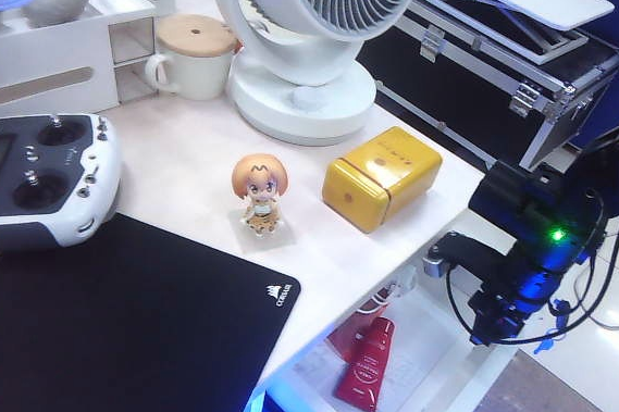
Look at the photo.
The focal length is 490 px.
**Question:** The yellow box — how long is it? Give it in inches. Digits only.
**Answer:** 5.6

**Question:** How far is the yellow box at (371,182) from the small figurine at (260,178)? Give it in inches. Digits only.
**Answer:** 5.3

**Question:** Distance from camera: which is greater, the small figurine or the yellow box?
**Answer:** yellow box

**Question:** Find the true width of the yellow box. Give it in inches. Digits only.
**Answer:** 3.5

